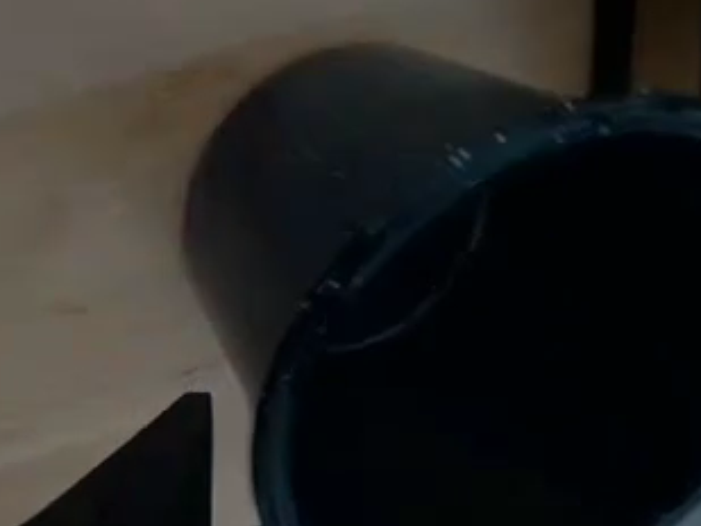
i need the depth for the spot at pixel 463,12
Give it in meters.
approx. 0.201 meters
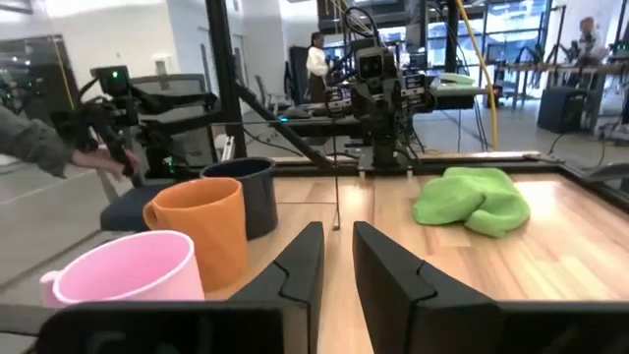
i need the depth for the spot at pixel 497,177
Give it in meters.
approx. 0.637 meters
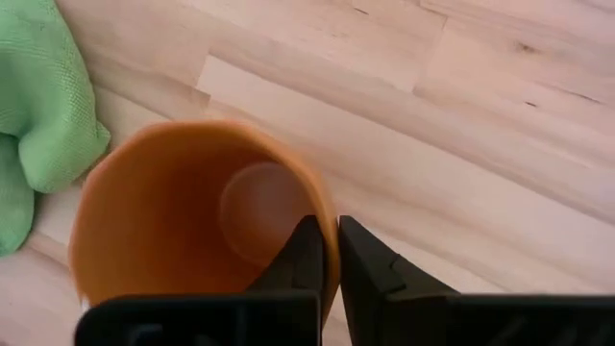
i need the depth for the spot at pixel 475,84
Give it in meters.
approx. 0.173 meters
